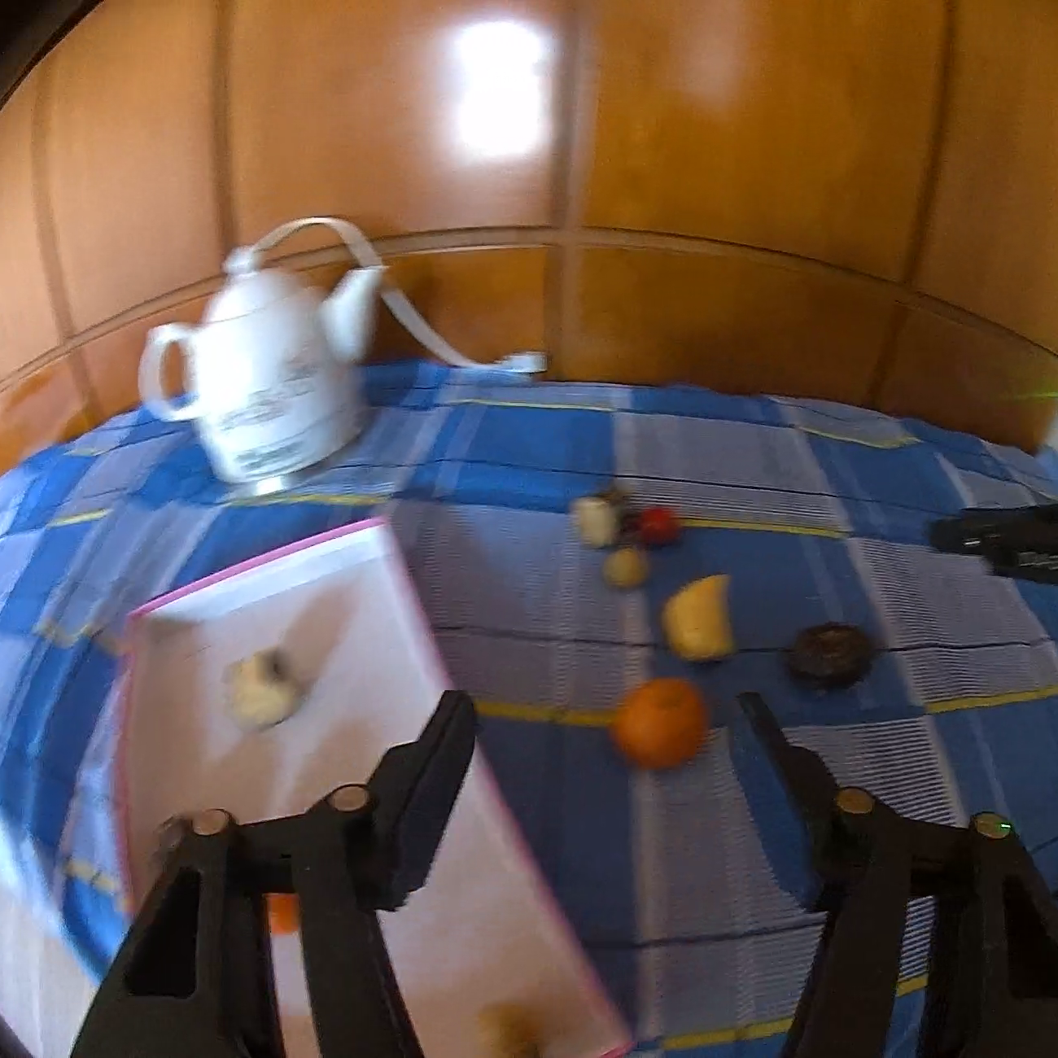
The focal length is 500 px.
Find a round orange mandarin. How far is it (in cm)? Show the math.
Position in the image: (657, 723)
Edge pixels: (618, 747), (704, 701)
Apparent span = √((704 - 618)² + (747 - 701)²) = 98 px
True span ≈ 4.3 cm
Depth = focal length × true span / apparent span = 500 × 4.3 / 98 = 21.9 cm
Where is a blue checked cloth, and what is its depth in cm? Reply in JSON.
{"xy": [889, 587], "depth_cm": 32.2}
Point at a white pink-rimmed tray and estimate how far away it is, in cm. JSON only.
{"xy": [336, 619], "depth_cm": 26.0}
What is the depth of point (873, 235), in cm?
39.1
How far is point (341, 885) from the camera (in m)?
0.054
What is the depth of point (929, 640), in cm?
28.8
